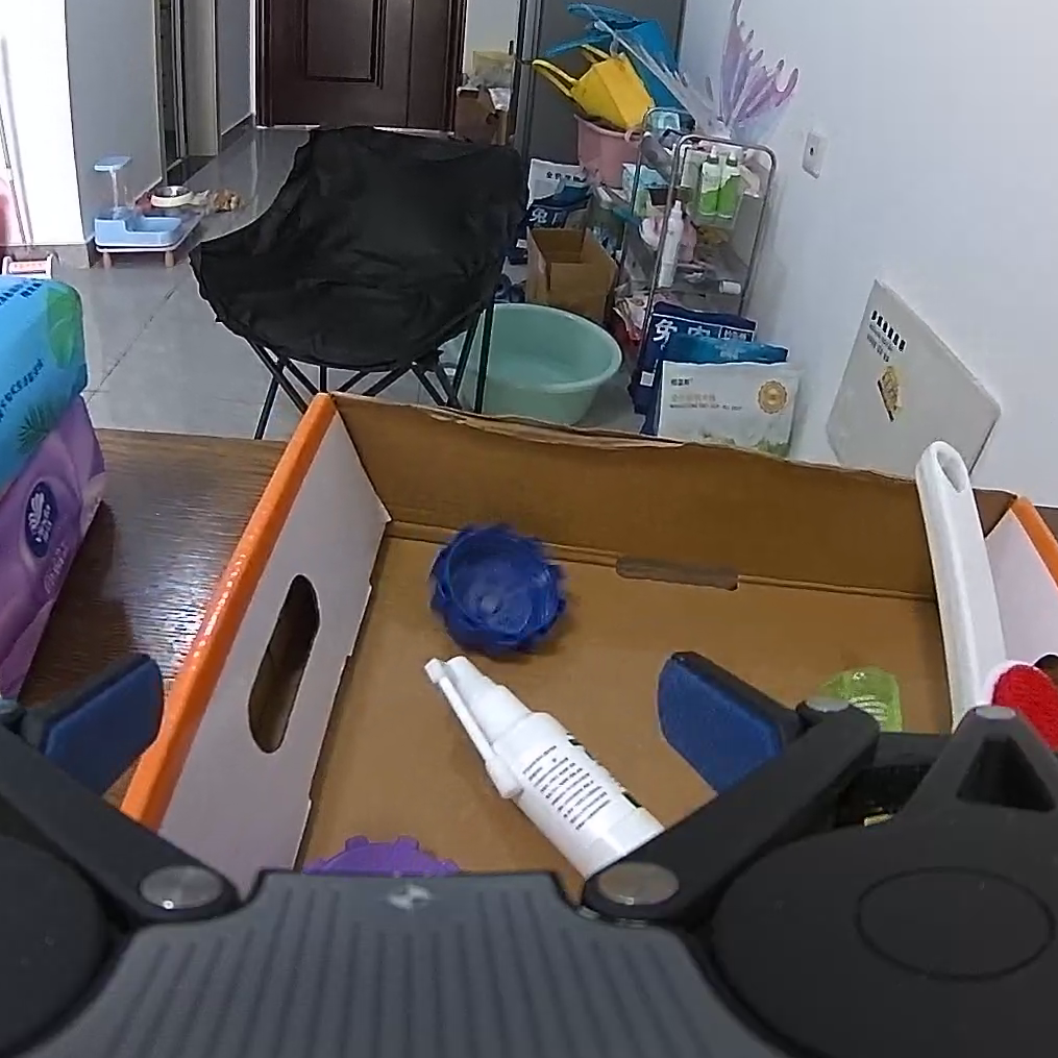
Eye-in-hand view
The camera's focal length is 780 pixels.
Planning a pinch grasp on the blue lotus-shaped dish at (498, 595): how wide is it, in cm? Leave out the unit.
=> 5.2
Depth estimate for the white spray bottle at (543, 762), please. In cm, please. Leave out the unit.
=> 22.3
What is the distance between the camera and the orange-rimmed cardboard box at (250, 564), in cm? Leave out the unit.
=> 23.2
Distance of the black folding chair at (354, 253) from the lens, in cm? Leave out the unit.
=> 147.9
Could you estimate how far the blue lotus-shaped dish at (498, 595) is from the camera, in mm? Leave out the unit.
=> 299
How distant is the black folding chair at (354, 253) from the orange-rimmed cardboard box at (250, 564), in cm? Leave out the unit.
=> 132.6
